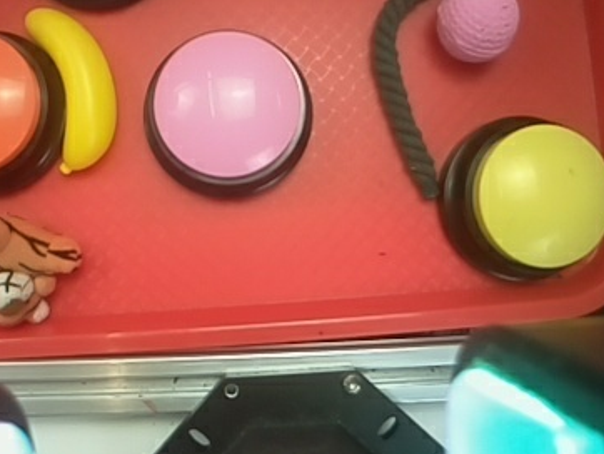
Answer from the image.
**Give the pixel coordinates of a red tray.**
(292, 247)

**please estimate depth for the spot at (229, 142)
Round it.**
Depth: 27 centimeters.

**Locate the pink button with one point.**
(229, 109)

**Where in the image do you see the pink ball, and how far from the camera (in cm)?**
(479, 17), 30 centimeters

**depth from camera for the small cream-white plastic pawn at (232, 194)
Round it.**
I'd need a view that shows the small cream-white plastic pawn, and this one doesn't.

